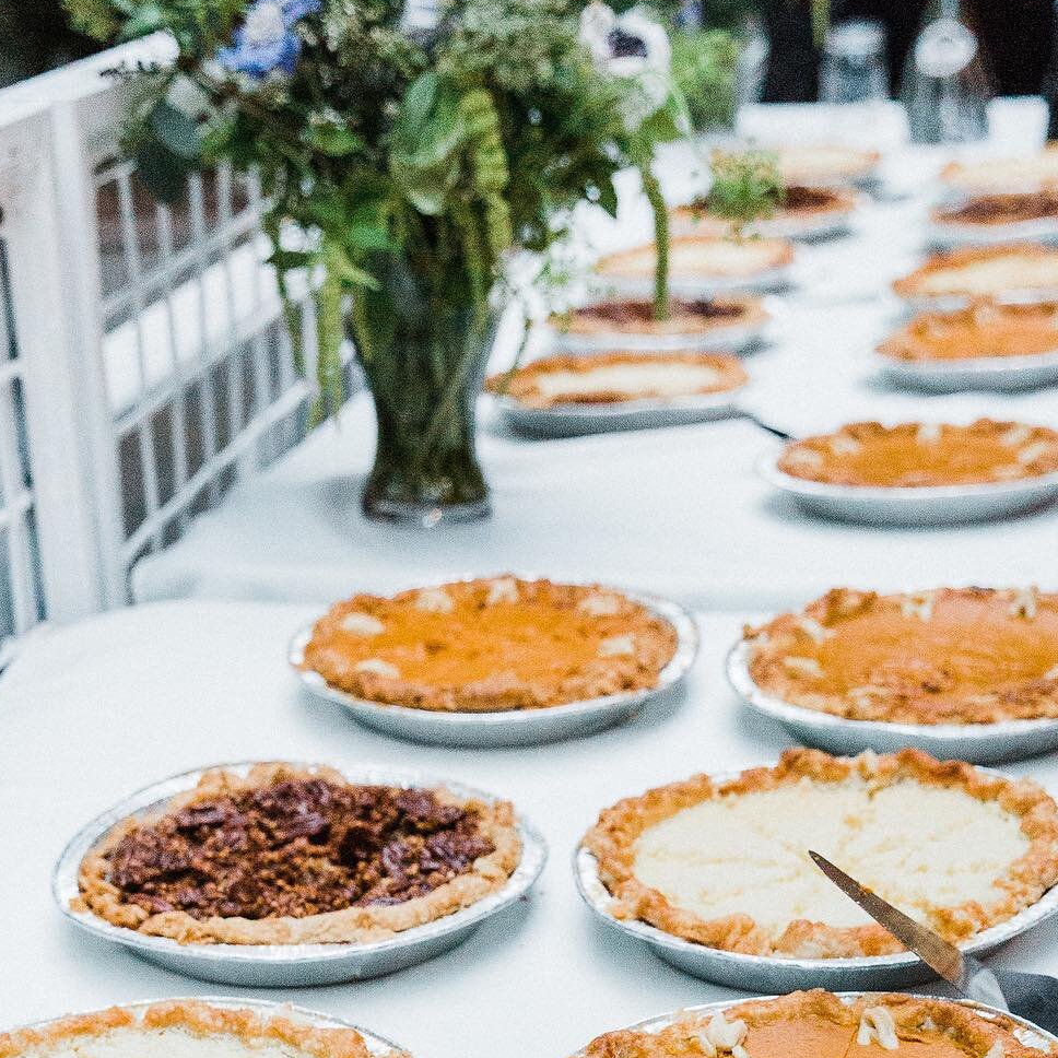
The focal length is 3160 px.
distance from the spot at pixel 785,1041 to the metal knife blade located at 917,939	0.08 m
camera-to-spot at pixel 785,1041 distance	1.29 m
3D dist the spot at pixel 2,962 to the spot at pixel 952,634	0.60 m
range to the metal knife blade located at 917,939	1.32 m
